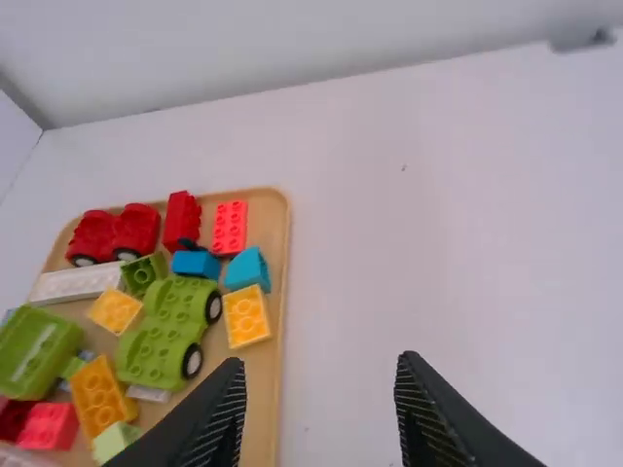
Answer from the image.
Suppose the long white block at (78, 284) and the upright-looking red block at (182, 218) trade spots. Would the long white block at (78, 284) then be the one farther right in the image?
Yes
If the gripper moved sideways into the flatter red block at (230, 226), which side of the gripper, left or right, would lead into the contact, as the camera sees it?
Left
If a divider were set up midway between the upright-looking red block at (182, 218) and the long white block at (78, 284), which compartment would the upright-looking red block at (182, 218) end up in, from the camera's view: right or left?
Right
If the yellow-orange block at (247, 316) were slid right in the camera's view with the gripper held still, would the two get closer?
Yes
